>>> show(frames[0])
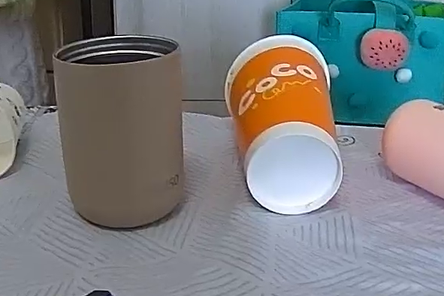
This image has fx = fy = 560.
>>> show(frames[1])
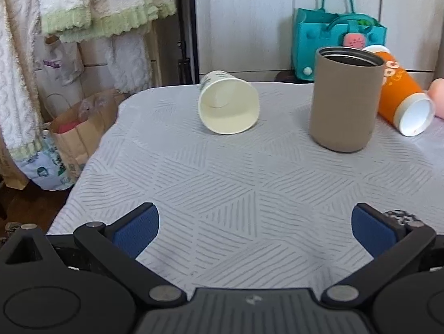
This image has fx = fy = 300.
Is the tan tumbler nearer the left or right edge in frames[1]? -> Right
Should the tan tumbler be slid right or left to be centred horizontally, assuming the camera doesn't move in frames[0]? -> Right
